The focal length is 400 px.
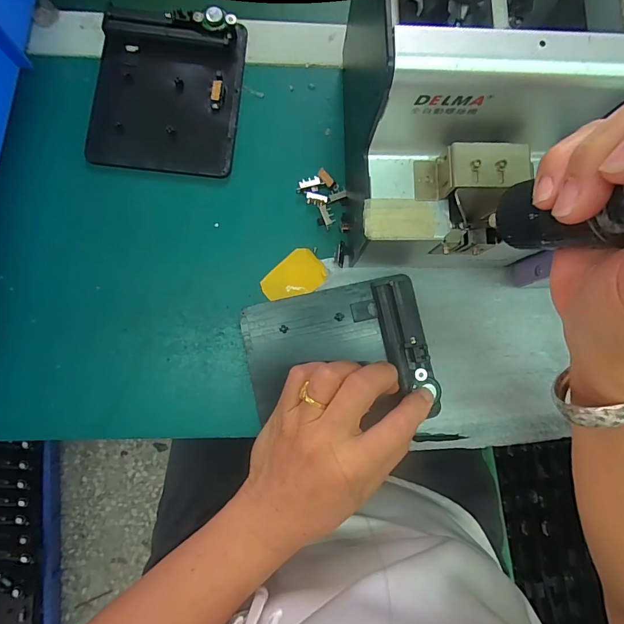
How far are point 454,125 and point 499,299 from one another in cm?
14.1

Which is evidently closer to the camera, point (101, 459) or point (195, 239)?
point (195, 239)

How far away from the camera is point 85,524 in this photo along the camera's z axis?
0.980 meters

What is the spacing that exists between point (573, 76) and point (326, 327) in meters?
0.203

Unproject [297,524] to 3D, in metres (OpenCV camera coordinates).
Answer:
(-0.009, 0.134, 0.253)

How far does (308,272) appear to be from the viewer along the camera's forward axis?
0.309 meters

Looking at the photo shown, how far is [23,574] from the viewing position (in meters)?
0.857

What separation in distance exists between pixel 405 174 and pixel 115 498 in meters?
1.060

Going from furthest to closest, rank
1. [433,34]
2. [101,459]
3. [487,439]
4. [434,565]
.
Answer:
[101,459], [487,439], [434,565], [433,34]

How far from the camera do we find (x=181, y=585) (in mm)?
257

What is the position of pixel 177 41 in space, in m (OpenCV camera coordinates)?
(-0.107, -0.215, 0.319)

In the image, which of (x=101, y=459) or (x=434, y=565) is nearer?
(x=434, y=565)

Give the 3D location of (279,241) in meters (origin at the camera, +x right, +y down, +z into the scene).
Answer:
(-0.025, -0.055, 0.314)

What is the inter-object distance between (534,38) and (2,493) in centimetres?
116.2

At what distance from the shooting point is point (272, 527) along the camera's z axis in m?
0.256

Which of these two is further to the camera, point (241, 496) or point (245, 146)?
point (245, 146)

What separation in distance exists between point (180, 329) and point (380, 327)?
6.02 inches

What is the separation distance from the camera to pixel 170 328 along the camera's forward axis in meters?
0.306

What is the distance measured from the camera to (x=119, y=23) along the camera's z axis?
0.312 meters

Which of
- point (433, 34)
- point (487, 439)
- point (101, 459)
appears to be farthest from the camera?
point (101, 459)

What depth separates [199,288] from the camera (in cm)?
31.1

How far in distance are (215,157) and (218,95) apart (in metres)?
0.049

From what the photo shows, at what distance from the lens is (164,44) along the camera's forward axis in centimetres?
32.0
